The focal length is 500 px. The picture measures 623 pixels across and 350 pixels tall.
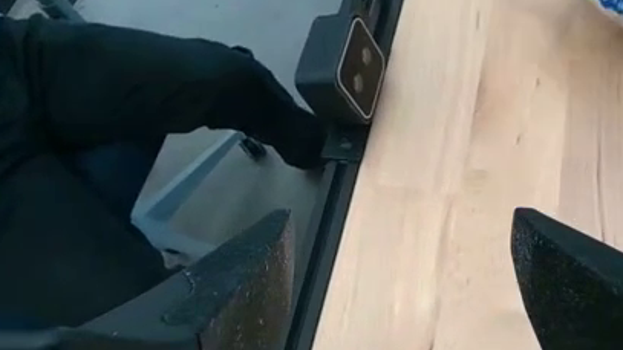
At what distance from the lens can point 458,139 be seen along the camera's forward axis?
25.2 cm

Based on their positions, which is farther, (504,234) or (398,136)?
(398,136)

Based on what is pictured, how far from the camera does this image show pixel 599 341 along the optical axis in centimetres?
7.2

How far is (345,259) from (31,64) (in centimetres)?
49.2

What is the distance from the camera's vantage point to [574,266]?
7.7 cm

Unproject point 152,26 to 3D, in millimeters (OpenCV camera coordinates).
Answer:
(-556, -526, 1776)

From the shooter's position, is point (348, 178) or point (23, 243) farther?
point (23, 243)

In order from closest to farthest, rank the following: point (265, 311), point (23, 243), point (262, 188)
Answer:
1. point (265, 311)
2. point (23, 243)
3. point (262, 188)

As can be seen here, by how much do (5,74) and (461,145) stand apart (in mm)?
519

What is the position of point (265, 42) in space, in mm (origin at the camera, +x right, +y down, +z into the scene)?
(-138, -410, 1517)

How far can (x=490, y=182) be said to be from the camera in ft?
0.774

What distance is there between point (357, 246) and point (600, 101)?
5.57 inches

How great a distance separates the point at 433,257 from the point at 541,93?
10.2cm

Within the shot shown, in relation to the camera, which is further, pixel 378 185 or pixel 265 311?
pixel 378 185

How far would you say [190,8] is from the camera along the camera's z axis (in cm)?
174.1

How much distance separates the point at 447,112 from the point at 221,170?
45.92 inches

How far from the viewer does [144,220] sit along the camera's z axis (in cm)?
115.8

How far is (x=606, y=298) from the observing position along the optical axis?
0.070 metres

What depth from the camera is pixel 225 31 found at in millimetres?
1613

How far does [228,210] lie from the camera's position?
1319mm

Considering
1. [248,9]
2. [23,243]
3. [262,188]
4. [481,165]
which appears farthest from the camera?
[248,9]

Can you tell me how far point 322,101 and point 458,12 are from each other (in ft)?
0.354

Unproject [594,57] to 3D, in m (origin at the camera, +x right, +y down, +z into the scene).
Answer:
(0.148, -0.061, 0.240)
